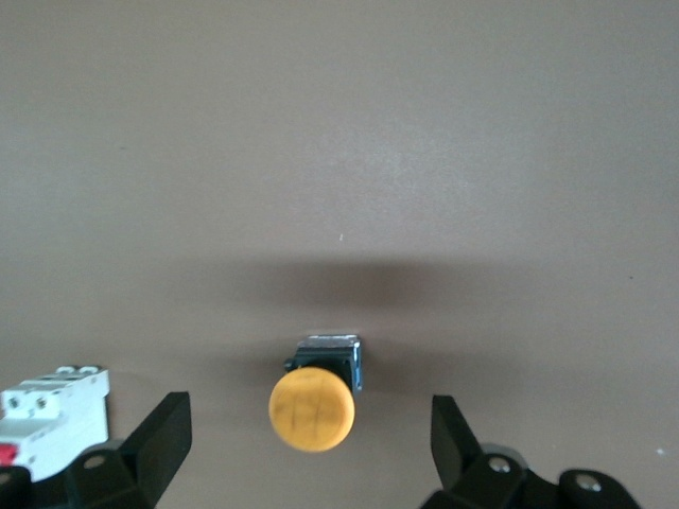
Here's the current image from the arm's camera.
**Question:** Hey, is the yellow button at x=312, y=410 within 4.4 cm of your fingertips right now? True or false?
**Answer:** True.

